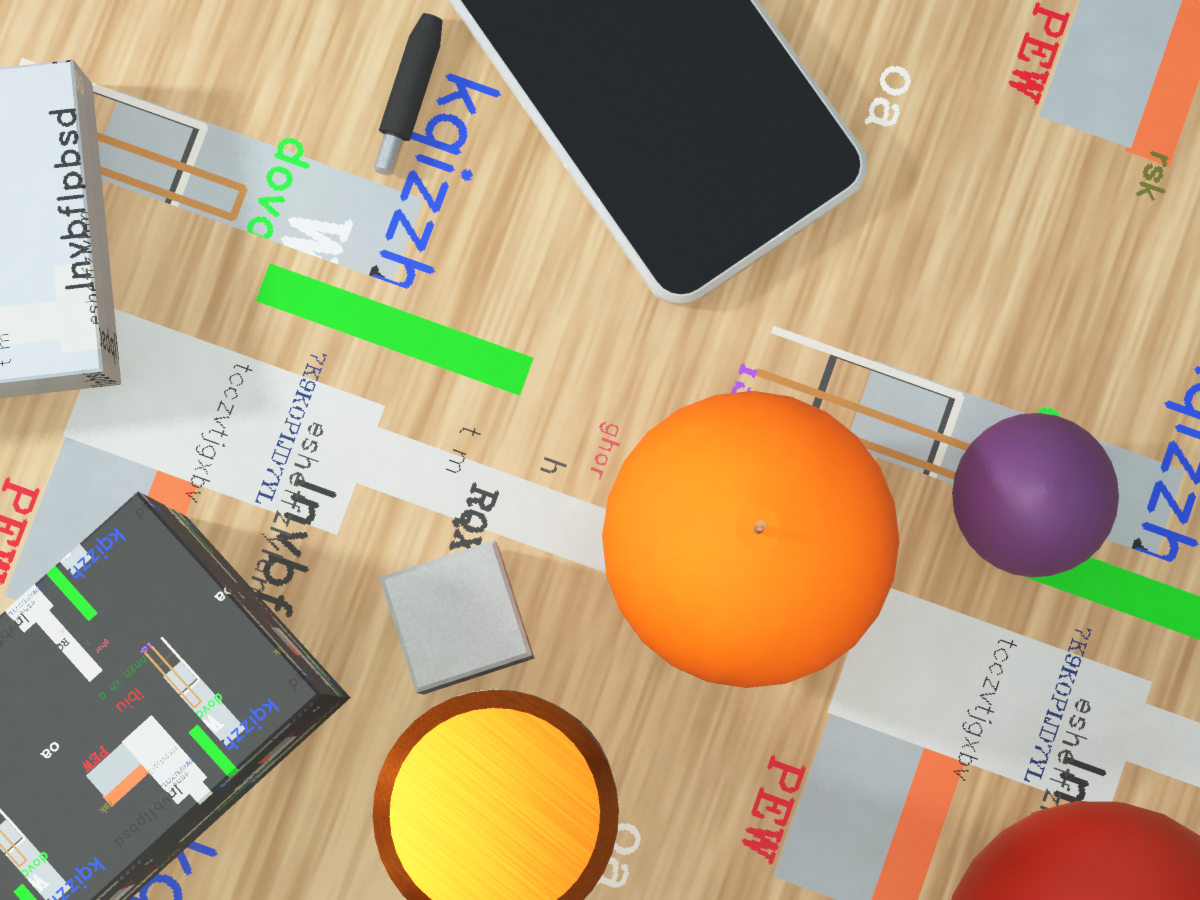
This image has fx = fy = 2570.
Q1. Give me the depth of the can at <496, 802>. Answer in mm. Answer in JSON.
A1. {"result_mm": 550}

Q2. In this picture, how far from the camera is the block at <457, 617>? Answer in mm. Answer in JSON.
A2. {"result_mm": 657}

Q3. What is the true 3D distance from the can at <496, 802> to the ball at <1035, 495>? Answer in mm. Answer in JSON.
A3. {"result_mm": 177}

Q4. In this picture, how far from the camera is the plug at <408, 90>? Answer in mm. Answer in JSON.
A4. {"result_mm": 694}

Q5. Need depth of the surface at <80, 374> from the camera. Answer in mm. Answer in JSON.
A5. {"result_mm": 669}

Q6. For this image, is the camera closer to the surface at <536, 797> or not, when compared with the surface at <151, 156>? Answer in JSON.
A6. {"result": true}

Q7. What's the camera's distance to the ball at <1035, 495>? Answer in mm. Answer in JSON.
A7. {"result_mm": 649}

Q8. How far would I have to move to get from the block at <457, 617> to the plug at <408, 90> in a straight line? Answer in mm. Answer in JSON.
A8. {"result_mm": 146}

